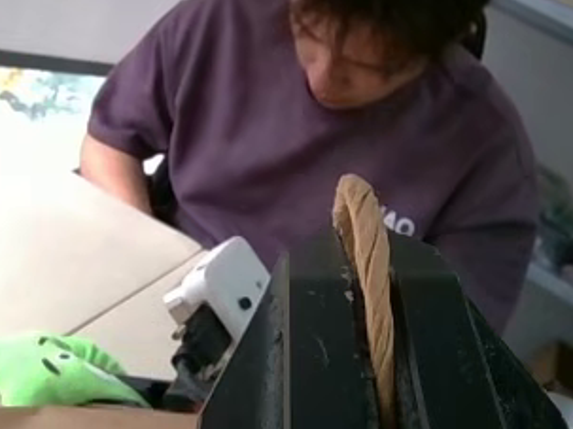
**Question:** How far does the camera sit from the spot at 241,102? [cm]
**Answer:** 91.2 cm from the camera.

**Question:** In the actual world, the spot at 282,301 is how far from the green toy @ 48,371? [cm]
**Answer:** Best guess: 31.0 cm.

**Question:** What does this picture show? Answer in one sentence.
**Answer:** It shows a close view of dark gripper fingers with a tan twisted cord between them, with a person in a purple shirt sitting at a table behind.

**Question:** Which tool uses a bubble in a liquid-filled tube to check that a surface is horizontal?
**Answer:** A spirit level

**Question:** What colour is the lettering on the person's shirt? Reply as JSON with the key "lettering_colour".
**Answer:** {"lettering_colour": "white"}

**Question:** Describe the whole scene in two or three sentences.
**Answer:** A person with dark hair, wearing a purple T-shirt, sits leaning forward beside a pale table. In front of the camera, a tan twisted cord lies between dark gripper fingers. A green toy with a face and a white device with a dark plug-like part sit at the lower left.

**Question:** Work out which of the green toy @ 48,371 and the spot at 492,199 is closer to the camera.
**Answer:** The closer one is the green toy @ 48,371.

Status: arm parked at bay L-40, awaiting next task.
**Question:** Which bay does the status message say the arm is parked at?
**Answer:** The arm is parked at bay L-40.

